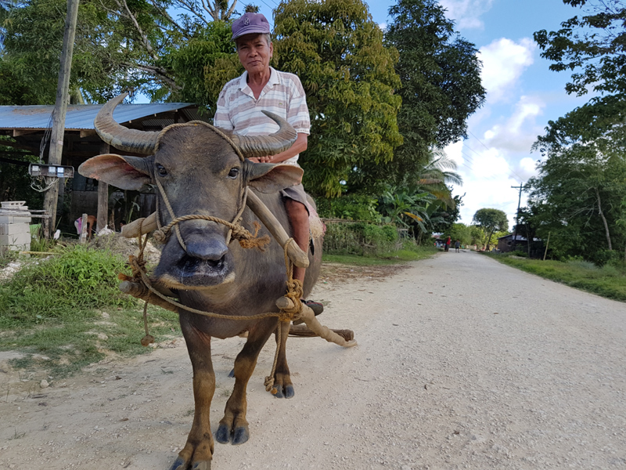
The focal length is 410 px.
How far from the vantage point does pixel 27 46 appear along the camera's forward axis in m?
14.2

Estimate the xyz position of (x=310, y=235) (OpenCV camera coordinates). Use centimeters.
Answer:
(-2, 0, 299)

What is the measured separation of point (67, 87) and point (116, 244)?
3.91 m

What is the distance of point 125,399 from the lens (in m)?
2.90

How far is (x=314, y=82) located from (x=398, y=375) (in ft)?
24.2

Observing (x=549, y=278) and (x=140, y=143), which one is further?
(x=549, y=278)

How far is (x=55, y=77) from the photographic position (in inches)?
579

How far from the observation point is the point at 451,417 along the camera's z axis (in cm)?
272

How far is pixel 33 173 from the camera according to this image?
7.14 metres

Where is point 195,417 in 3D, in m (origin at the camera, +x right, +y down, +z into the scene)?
(-0.64, 1.00, 2.23)

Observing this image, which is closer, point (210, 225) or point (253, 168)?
point (210, 225)

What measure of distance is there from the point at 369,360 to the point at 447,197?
2611 cm

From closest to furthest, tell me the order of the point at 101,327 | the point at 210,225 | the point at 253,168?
the point at 210,225 < the point at 253,168 < the point at 101,327

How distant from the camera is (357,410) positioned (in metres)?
2.81

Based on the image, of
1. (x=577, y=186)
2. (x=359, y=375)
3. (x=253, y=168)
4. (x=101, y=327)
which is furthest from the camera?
(x=577, y=186)

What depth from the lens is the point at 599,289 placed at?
32.3 ft

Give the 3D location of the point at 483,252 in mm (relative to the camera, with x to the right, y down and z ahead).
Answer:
(20068, 2066, 48062)

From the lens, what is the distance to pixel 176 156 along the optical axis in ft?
6.19

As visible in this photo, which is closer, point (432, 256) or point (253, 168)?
point (253, 168)

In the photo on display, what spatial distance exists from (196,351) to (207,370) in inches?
4.9

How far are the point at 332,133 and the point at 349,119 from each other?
1.72 feet

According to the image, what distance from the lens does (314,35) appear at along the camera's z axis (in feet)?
31.0

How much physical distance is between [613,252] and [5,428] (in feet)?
83.4
